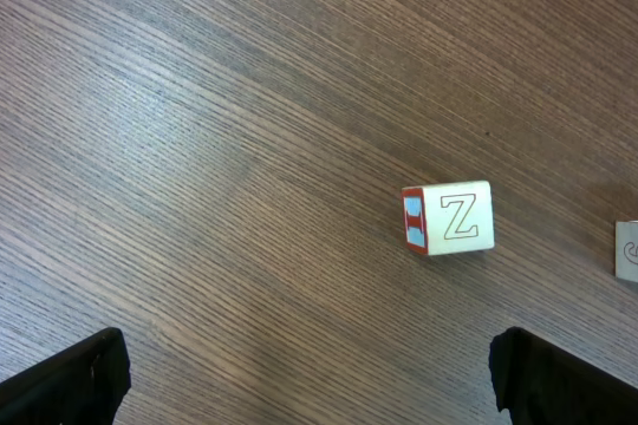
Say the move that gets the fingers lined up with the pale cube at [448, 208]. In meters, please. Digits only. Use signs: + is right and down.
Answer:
+0.06, +0.00
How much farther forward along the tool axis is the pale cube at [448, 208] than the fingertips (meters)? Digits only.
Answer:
0.08
